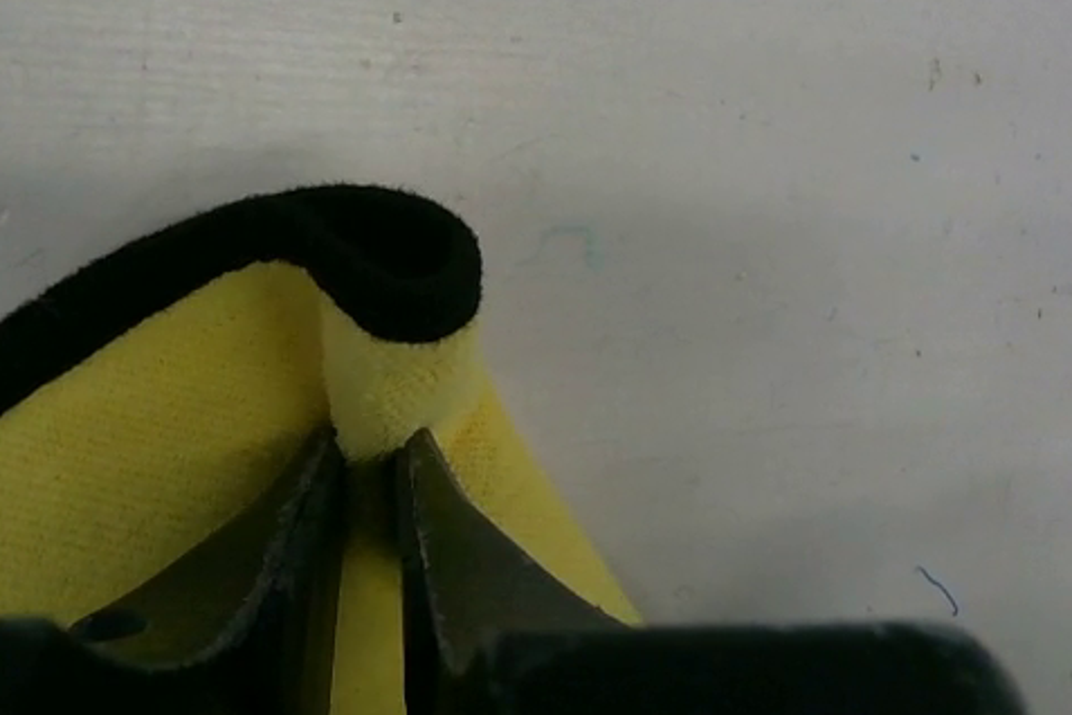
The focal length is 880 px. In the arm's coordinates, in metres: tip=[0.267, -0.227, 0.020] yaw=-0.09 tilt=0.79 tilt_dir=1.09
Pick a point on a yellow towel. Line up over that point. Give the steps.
Yellow towel: at (140, 401)
Where the gripper would land: (373, 442)
Gap right in the picture ≈ -0.037 m
Gap up in the picture ≈ 0.009 m
Picture right, in the arm's axes = (cos(yaw), sin(yaw)) = (cos(-0.09), sin(-0.09)) = (0.996, -0.090)
Picture up, in the arm's axes = (-sin(yaw), cos(yaw)) = (0.090, 0.996)
Move = gap right × picture right + gap up × picture up = -0.037 × (0.996, -0.090) + 0.009 × (0.090, 0.996) = (-0.036, 0.012) m
New position = tip + move = (0.267, -0.227) + (-0.036, 0.012) = (0.231, -0.215) m
Distance to move = √((-0.036)² + 0.012²) = 0.038 m
Lined up before moving (within 0.02 m)? 0.038 ≥ 0.02, so no
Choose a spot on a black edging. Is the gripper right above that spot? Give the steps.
Black edging: at (389, 255)
Where the gripper would land: (373, 442)
Gap right in the picture ≈ 0.002 m
Gap up in the picture ≈ 0.031 m
Picture right, in the arm's axes = (cos(yaw), sin(yaw)) = (cos(-0.09), sin(-0.09)) = (0.996, -0.090)
Picture up, in the arm's axes = (-sin(yaw), cos(yaw)) = (0.090, 0.996)
Move = gap right × picture right + gap up × picture up = 0.002 × (0.996, -0.090) + 0.031 × (0.090, 0.996) = (0.005, 0.031) m
New position = tip + move = (0.267, -0.227) + (0.005, 0.031) = (0.272, -0.196) m
Distance to move = √(0.005² + 0.031²) = 0.031 m
Lined up (within 0.02 m)? 0.031 ≥ 0.02, so no
